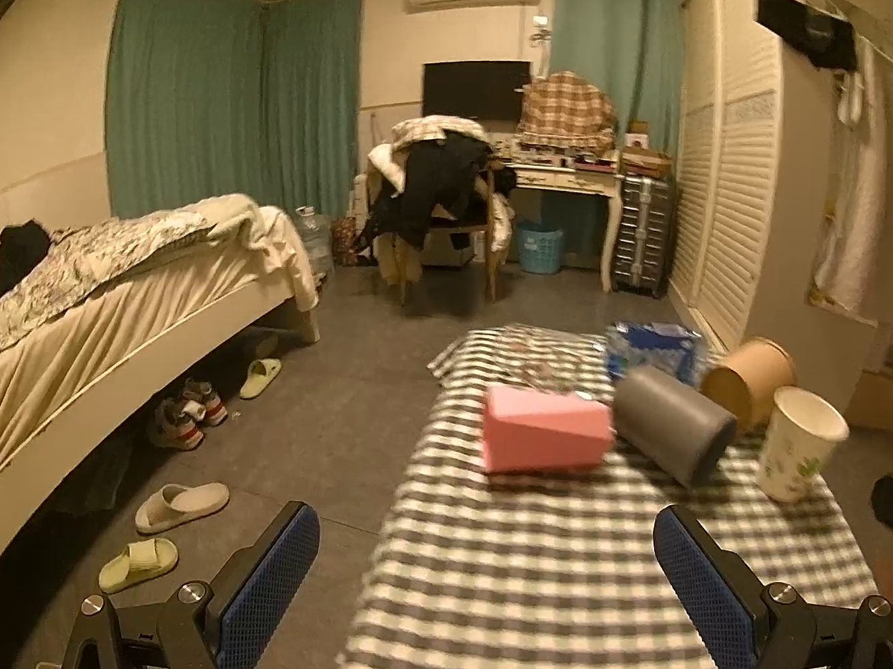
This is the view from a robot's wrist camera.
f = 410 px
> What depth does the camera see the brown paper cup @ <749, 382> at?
Around 32.7 cm
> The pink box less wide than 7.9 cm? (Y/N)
Y
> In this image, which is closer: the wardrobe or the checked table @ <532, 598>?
The checked table
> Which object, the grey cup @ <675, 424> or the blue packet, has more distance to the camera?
The blue packet
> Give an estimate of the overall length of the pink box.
Around 10.1 cm
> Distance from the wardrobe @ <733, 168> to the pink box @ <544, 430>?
Around 174.5 cm
